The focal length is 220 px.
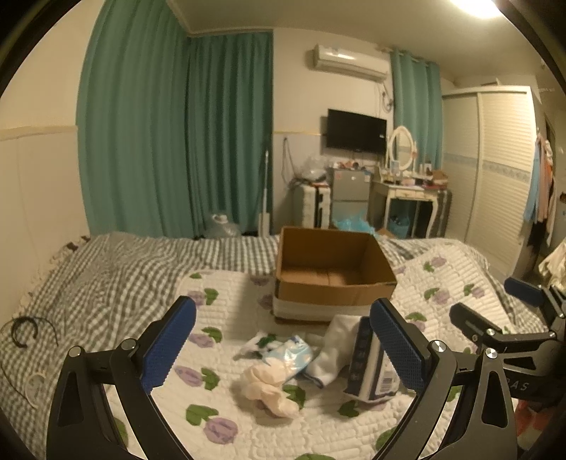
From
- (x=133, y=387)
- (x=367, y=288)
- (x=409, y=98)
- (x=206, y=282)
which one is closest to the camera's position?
(x=133, y=387)

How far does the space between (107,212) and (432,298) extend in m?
1.302

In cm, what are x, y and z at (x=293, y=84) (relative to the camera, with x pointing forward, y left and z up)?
(181.6, -12.8, 156.7)

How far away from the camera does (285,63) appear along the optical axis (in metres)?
1.725

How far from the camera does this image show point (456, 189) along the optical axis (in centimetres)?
194.4

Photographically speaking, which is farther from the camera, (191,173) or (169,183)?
(191,173)

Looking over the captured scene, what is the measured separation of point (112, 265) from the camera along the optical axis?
478mm

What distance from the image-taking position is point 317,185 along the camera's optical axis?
184.5cm

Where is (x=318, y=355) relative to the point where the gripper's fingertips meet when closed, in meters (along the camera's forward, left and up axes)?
(0.150, -0.054, -0.133)

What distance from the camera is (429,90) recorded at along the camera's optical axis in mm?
1789

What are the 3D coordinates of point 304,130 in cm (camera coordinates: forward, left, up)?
(200.0, -23.7, 109.0)

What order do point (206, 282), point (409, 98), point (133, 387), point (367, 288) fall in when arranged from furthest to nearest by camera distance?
point (409, 98) > point (206, 282) > point (367, 288) > point (133, 387)

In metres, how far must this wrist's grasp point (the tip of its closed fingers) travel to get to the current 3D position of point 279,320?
0.270

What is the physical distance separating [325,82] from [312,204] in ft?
4.366

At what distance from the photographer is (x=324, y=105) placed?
1.908 meters

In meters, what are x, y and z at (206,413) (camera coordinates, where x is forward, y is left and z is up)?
(0.197, 0.094, -0.219)

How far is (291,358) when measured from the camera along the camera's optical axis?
283 mm

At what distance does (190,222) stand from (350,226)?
155.9 cm

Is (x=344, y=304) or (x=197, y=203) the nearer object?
(x=344, y=304)

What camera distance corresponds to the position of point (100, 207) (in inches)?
30.13

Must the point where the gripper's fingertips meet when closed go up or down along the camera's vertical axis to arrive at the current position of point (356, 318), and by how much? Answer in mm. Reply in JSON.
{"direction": "down", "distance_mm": 79}

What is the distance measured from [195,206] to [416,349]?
231.3 centimetres

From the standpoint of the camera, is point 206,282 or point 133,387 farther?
point 206,282

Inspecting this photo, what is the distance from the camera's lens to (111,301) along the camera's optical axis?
323 millimetres

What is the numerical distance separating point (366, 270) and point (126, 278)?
52.4 cm

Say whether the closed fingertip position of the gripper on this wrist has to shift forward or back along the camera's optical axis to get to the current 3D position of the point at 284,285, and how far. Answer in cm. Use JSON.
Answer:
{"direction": "forward", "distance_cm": 19.8}

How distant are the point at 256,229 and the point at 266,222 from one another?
0.205m
